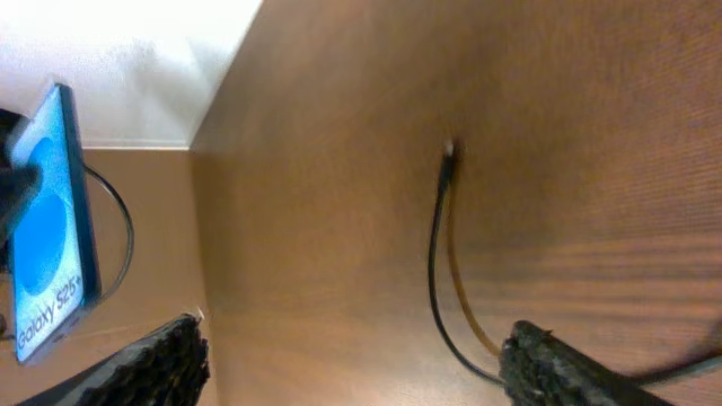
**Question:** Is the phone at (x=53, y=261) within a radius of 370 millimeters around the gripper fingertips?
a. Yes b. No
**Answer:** a.

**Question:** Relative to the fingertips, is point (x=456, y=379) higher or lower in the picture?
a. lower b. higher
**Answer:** a.

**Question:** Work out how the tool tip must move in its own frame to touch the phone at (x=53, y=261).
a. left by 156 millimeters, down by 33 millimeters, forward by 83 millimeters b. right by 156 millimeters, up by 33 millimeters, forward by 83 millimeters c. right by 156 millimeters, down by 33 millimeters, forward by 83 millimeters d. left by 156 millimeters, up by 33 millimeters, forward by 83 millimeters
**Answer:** a.

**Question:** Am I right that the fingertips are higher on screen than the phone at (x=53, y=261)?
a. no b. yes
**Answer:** a.

